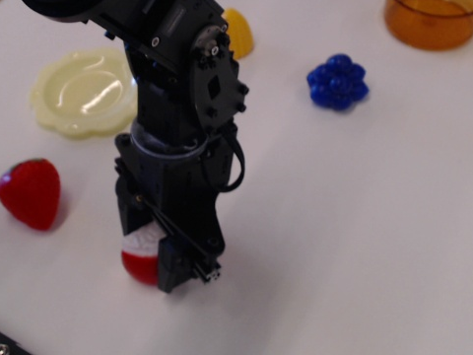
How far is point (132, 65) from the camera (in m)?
0.289
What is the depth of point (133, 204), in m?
0.367
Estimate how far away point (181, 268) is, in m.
0.336
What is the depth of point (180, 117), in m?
0.282
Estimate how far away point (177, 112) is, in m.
0.280
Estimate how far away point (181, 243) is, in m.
0.329
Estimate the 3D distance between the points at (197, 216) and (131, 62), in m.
0.094
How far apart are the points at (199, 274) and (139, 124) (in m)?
0.090
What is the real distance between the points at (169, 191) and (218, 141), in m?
0.037
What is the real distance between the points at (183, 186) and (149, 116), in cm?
4.9
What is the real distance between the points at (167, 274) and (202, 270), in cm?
2.9
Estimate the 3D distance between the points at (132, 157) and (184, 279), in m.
0.083
